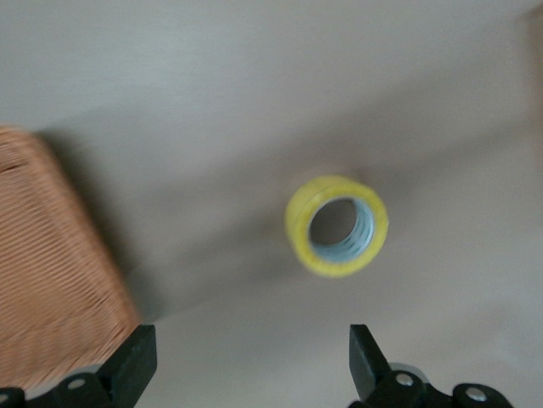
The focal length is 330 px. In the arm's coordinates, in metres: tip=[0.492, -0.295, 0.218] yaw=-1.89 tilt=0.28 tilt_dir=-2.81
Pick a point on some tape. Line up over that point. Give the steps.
Tape: pixel (337, 225)
Where the gripper would land: (230, 203)
Offset right in the image ≈ 0.128 m
Offset up in the image ≈ -0.037 m
Image right, in the arm's axes = (cos(yaw), sin(yaw)) = (cos(-1.89), sin(-1.89)) = (-0.314, -0.949)
Image up, in the arm's axes = (-sin(yaw), cos(yaw)) = (0.949, -0.314)
Move = offset right * image right + offset up * image up = 0.128 * (-0.314, -0.949) + (-0.037) * (0.949, -0.314) = (-0.075, -0.110) m
Target = tip + move = (0.492, -0.295) + (-0.075, -0.110) = (0.417, -0.405) m
Length of the move = sqrt((-0.075)^2 + (-0.110)^2) = 0.133 m
Lined up to begin with (within 0.02 m)? 0.133 >= 0.02, so no
